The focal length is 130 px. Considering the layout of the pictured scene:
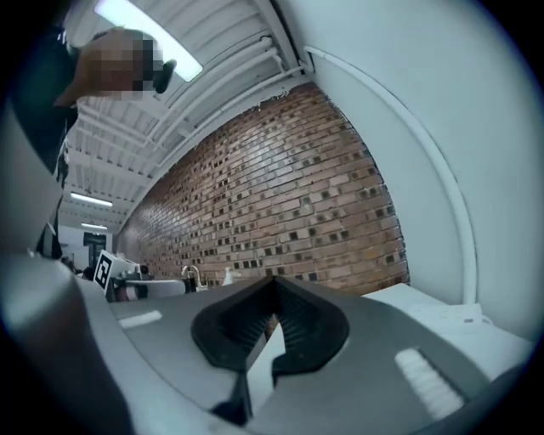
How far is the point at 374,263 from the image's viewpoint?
0.523 meters

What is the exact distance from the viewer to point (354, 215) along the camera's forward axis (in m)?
0.607

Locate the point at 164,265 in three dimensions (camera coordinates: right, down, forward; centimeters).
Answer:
(-132.4, 62.7, 119.1)

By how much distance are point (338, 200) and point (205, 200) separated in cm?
104.5

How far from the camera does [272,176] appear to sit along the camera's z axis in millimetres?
835

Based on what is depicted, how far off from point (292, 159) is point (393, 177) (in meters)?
0.582

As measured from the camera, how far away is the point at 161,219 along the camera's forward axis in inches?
54.28

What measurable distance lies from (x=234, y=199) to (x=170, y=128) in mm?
1381

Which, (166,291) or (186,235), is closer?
(166,291)

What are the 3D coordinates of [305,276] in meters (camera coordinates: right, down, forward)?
(0.161, 0.341, 0.641)

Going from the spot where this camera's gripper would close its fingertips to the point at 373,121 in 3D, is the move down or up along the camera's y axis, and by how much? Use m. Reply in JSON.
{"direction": "up", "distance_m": 0.490}

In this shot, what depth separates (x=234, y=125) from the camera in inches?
44.80

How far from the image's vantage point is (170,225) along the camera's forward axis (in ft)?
4.091

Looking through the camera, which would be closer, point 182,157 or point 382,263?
point 382,263

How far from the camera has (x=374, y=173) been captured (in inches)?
23.39

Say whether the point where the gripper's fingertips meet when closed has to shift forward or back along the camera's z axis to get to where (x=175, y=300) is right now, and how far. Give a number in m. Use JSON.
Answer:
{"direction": "back", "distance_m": 0.058}

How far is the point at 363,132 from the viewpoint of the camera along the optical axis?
0.593 metres

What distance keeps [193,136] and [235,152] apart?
0.808 meters

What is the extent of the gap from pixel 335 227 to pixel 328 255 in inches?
5.91

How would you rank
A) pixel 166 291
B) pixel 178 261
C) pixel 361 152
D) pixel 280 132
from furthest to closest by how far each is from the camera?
pixel 178 261, pixel 280 132, pixel 361 152, pixel 166 291

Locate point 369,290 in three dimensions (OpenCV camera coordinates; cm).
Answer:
(47.1, 38.8, 50.4)

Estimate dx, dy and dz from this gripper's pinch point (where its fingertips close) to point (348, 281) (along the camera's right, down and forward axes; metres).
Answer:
(0.374, 0.294, 0.449)

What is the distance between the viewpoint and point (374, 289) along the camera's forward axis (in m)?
0.495

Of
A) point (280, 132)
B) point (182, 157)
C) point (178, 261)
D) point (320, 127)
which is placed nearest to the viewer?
point (320, 127)

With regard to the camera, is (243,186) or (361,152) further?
(243,186)

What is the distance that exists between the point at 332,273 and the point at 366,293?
0.212 meters

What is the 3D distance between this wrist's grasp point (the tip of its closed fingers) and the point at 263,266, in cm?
69.1
